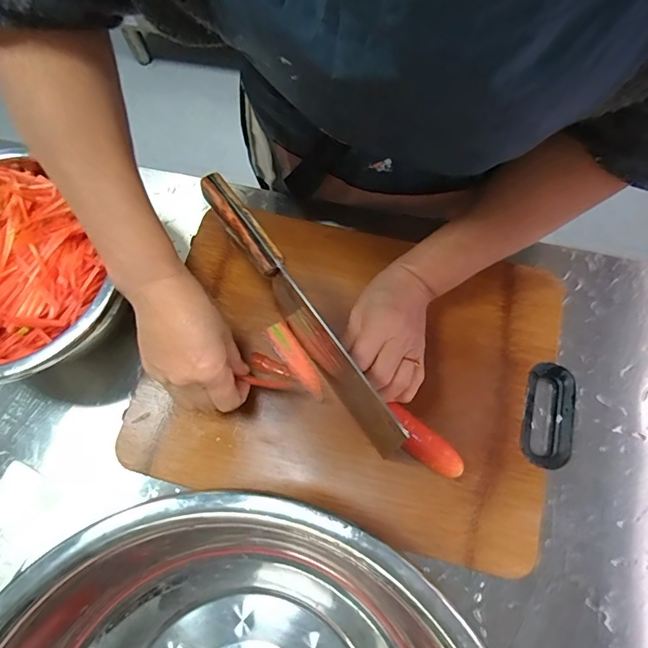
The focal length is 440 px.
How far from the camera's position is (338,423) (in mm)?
422

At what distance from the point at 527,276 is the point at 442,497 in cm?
24.5

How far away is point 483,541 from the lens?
38.1cm

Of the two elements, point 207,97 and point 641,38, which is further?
point 207,97

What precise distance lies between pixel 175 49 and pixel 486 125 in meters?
1.372

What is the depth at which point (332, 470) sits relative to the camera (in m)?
0.408

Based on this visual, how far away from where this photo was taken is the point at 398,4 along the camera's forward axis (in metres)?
0.181

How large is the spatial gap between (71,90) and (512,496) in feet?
1.517

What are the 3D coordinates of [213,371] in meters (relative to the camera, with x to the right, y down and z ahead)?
(-0.085, 0.037, 0.336)

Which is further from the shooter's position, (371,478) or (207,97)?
(207,97)

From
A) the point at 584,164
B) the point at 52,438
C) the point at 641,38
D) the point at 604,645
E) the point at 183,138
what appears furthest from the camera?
the point at 183,138

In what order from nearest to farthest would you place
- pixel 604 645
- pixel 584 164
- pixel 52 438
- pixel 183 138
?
pixel 584 164 → pixel 604 645 → pixel 52 438 → pixel 183 138

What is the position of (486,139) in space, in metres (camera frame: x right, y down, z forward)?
(0.097, -0.110, 0.263)

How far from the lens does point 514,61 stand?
20.1cm

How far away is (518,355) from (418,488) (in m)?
0.163

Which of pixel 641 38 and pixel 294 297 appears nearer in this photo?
pixel 641 38

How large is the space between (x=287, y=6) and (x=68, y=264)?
0.980ft

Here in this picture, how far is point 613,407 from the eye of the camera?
438mm

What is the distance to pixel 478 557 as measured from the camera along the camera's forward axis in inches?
14.92

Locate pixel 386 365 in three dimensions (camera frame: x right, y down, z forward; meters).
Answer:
(0.053, 0.035, 0.367)

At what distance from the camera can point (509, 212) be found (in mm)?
371

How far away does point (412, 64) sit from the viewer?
209 mm

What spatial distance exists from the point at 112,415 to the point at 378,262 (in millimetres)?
335
